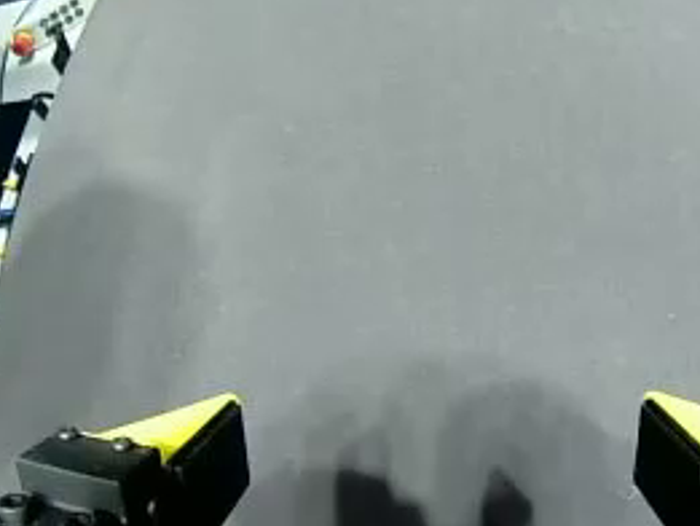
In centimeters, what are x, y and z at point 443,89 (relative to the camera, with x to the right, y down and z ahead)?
(5.1, -9.5, 30.0)

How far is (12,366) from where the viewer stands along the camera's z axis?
0.869 feet

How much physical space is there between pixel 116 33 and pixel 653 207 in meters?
0.357

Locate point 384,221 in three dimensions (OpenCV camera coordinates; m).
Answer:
(0.017, -0.020, 0.273)

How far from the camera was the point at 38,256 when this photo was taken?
0.946 ft

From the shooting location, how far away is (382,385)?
243 millimetres

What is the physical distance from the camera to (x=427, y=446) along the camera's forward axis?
0.757ft

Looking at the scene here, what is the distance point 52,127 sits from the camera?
0.324 meters

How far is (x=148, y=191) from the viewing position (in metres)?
0.295

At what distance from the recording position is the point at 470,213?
0.884 ft

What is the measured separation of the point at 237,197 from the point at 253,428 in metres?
0.116

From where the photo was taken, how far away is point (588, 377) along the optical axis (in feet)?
0.762

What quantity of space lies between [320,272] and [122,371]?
110 millimetres

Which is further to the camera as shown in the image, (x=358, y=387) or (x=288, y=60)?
(x=288, y=60)

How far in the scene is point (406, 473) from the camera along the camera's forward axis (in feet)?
0.746

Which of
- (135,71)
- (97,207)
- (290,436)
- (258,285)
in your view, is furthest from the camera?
(135,71)

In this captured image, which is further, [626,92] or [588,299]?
[626,92]

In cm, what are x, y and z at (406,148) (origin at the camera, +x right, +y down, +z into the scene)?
(2.9, -5.9, 28.8)

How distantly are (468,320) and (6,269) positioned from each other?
0.257 metres

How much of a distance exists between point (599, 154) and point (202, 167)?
212mm

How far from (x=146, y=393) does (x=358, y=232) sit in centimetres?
12.9

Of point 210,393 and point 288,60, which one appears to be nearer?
point 210,393

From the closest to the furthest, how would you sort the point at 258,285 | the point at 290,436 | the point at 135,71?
the point at 290,436 < the point at 258,285 < the point at 135,71
